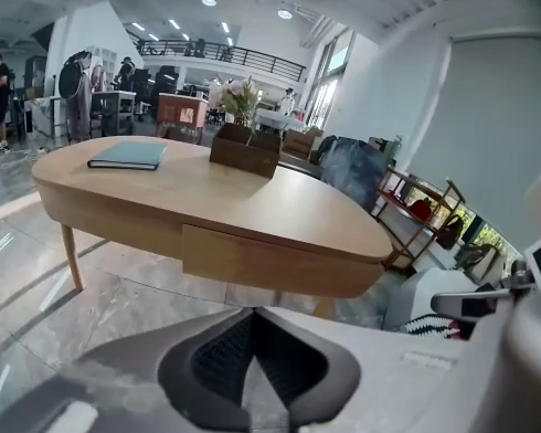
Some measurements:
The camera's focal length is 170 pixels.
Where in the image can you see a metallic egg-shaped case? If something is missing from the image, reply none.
none
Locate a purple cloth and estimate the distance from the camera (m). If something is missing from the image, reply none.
none
Is there a book in view? Return a boolean.
true
What's the z-distance of point [382, 109] from the camera? Answer in a sentence.
The depth of point [382, 109] is 1.767 metres.
Which of the two, point [102, 304] or point [393, 151], is further from the camera? Answer in a sentence.
Seen from the camera, of point [102, 304] and point [393, 151] the further one is point [393, 151].
